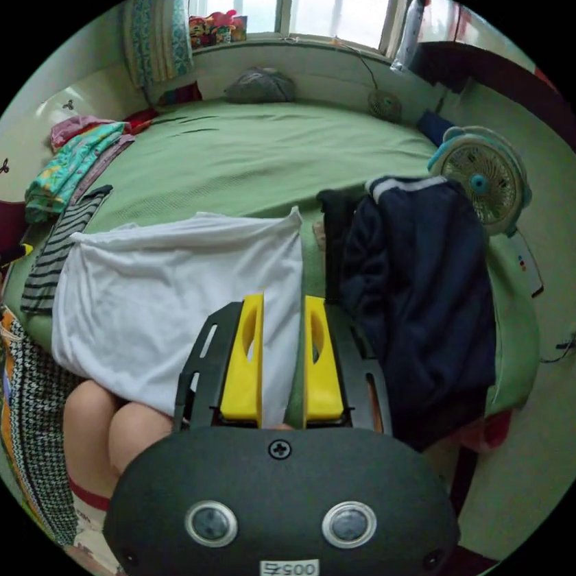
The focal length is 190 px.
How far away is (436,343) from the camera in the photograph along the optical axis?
5.61 inches

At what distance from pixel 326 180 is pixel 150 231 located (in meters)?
0.41

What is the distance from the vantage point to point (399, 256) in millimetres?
163

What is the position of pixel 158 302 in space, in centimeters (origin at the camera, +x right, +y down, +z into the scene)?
(-22.2, 2.0, 28.7)

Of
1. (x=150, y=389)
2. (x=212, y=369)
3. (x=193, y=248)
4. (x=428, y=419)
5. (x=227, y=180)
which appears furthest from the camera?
(x=227, y=180)

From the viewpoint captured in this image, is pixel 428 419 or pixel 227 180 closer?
pixel 428 419

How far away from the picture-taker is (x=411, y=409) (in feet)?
0.38

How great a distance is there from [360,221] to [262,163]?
0.40 meters

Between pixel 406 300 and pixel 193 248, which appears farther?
pixel 193 248

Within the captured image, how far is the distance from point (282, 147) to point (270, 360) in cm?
60.0

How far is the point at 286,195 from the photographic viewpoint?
0.40 meters

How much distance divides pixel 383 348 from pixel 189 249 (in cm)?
34.1

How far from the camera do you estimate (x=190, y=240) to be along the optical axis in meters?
0.33

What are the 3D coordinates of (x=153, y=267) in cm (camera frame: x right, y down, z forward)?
(-25.1, -4.2, 31.1)

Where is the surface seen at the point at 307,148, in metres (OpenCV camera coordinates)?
(0.061, -0.441, 0.521)

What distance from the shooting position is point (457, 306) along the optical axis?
0.541 feet

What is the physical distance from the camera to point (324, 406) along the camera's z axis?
0.06m

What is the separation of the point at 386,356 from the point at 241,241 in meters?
0.28

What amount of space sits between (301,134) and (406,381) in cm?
81.0

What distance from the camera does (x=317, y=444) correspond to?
4.3 centimetres

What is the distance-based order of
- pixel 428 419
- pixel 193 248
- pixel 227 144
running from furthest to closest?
pixel 227 144 > pixel 193 248 > pixel 428 419

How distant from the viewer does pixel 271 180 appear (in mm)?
426

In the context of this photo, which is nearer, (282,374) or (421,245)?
(421,245)
